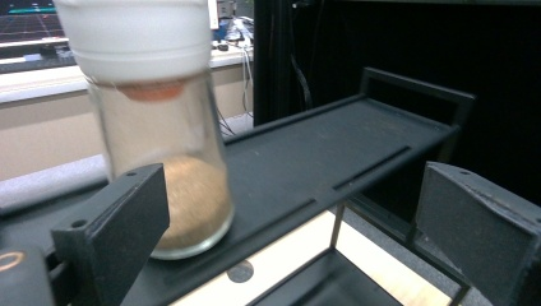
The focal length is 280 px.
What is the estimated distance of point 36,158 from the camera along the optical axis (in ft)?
4.025

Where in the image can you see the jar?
(167, 147)

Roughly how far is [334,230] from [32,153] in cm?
136.5

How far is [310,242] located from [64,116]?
4.065 ft

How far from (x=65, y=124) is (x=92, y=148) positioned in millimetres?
165

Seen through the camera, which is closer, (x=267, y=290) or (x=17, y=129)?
(x=267, y=290)

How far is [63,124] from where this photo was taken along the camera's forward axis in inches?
48.34

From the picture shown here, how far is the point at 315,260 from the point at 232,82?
56.82 inches

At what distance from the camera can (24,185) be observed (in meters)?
1.319

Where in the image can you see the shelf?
(319, 158)

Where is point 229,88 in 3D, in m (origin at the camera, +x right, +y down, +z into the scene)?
(-0.264, -0.410, 1.752)

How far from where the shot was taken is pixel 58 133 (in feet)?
4.040

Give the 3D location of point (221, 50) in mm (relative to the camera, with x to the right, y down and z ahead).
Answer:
(-311, -649, 1742)

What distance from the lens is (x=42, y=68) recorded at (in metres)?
1.317

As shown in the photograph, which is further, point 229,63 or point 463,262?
point 229,63

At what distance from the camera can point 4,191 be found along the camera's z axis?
1.262 m

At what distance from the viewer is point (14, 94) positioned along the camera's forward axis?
1067mm

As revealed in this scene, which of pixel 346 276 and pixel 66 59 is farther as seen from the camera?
pixel 66 59

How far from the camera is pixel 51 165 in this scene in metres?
1.277
